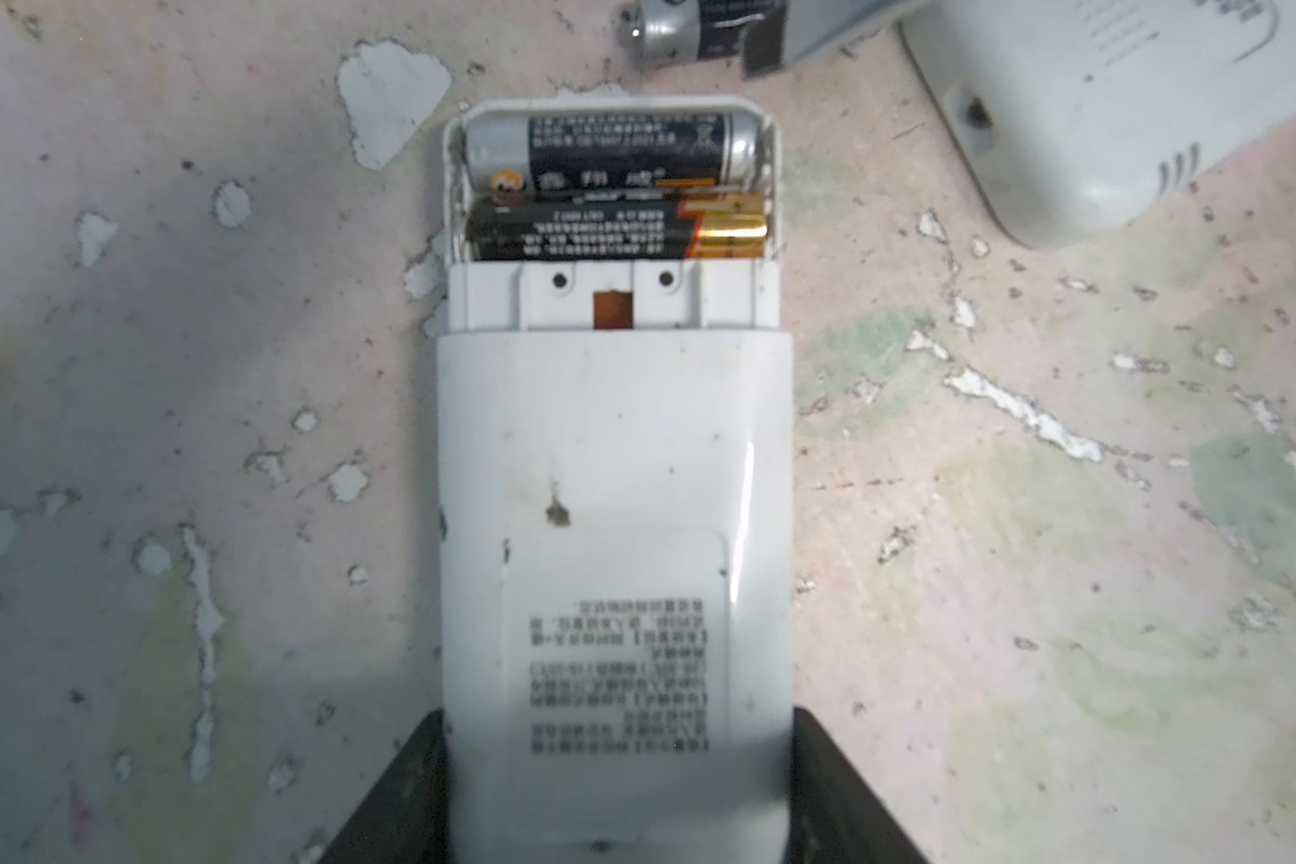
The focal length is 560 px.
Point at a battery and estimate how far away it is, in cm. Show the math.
Location: (594, 150)
Edges: (465, 154), (758, 152)
Span in the image = √((758 - 465)² + (154 - 152)²) = 293 px
Actual span ≈ 4.5 cm
Depth = focal length · actual span / span in the image = 560 · 4.5 / 293 = 8.6 cm
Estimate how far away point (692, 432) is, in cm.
8.1
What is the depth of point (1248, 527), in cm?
10.7
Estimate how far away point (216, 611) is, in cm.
9.6
